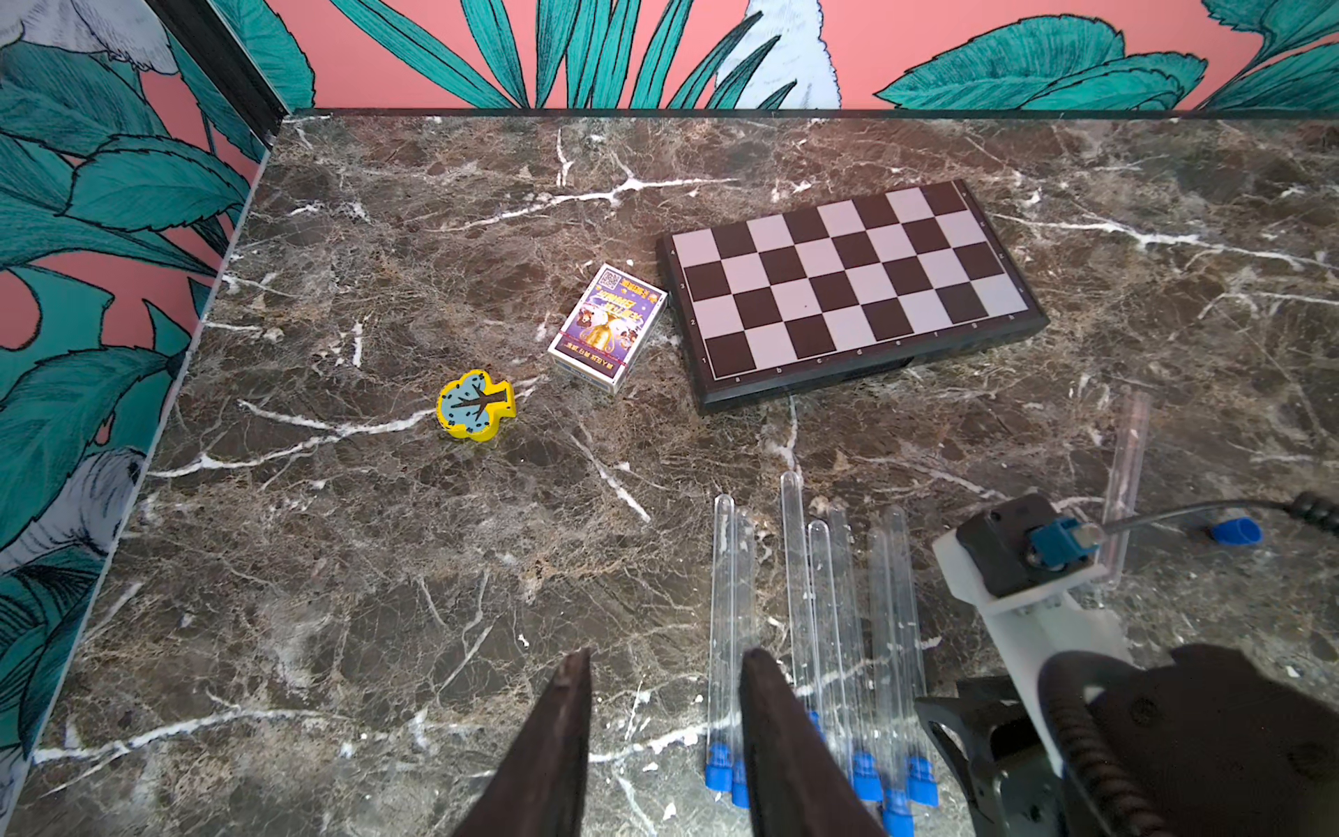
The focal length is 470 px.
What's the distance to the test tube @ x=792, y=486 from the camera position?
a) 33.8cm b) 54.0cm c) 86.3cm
a
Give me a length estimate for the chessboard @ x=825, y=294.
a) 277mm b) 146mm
a
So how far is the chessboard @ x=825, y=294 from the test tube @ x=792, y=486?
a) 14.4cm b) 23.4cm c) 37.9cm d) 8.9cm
a
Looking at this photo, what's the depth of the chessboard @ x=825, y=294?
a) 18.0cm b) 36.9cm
b
